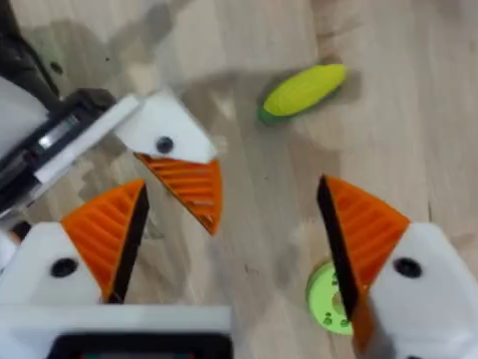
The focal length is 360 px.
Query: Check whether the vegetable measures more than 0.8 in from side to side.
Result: Yes.
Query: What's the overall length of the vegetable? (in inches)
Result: About 3.7 in.
